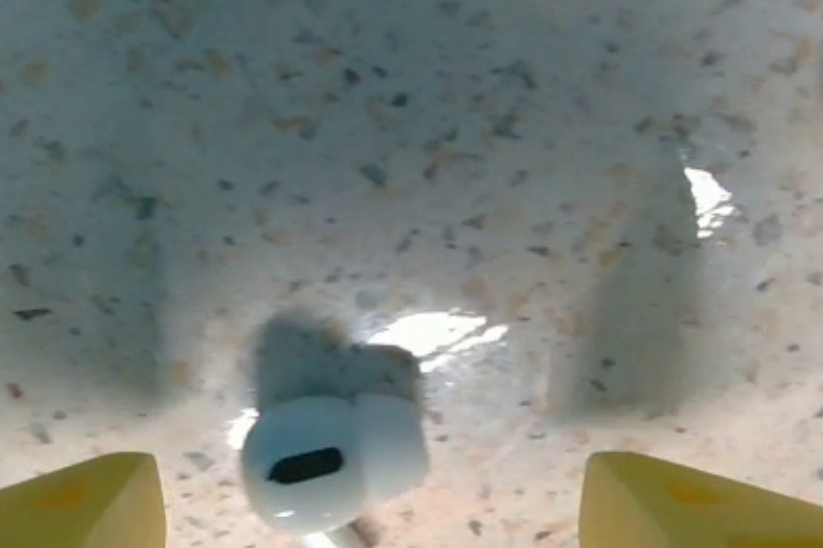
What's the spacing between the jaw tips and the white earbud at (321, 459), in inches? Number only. 0.3
